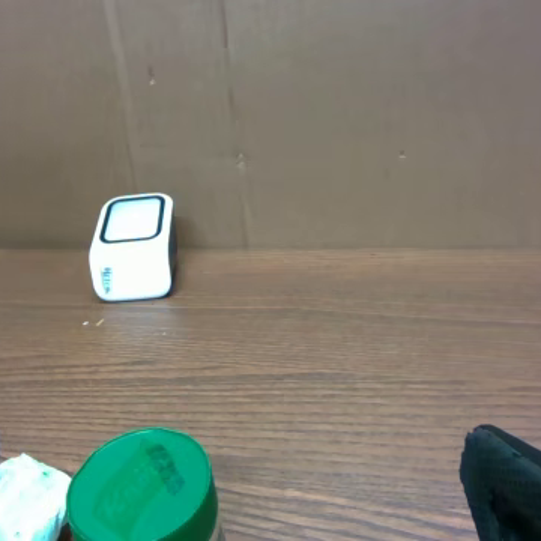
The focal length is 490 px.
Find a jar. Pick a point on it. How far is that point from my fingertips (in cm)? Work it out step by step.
Where the fingertips would meet: at (230, 448), depth: about 9.5 cm
Jar: at (140, 498), depth: about 21.1 cm
Ahead = object depth - fingertip depth = 21.1 - 9.5 = 11.6 cm
Right of the fingertips: about -4.0 cm
Down from the fingertips: about 6.5 cm
Straight-line distance = sqrt(ahead^2 + right^2 + down^2) = sqrt(11.6^2 + (-4.0)^2 + 6.5^2) = 13.9 cm
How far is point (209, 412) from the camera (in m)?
0.37
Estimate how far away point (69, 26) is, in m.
0.59
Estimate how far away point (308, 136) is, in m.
0.57
